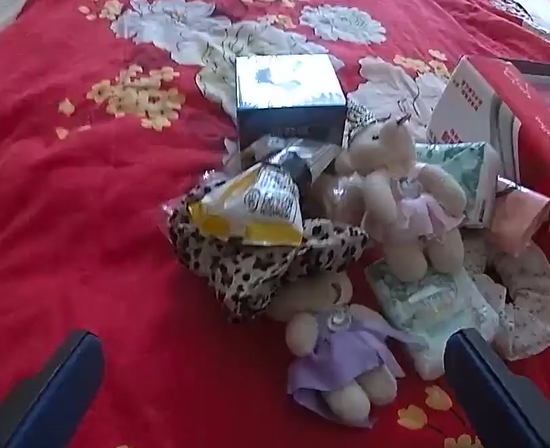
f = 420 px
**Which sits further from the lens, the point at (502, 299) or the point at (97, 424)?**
Of the point at (97, 424) and the point at (502, 299), the one farther from the camera is the point at (502, 299).

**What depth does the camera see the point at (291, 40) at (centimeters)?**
The point at (291, 40) has a depth from the camera of 43 cm.

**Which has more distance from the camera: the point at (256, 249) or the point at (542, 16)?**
Comparing the point at (542, 16) with the point at (256, 249), the object at greater depth is the point at (542, 16).

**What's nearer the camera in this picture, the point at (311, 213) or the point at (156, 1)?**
Comparing the point at (311, 213) and the point at (156, 1), the smaller distance from the camera belongs to the point at (311, 213).

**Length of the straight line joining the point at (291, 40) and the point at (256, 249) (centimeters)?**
The point at (291, 40) and the point at (256, 249) are 31 cm apart.

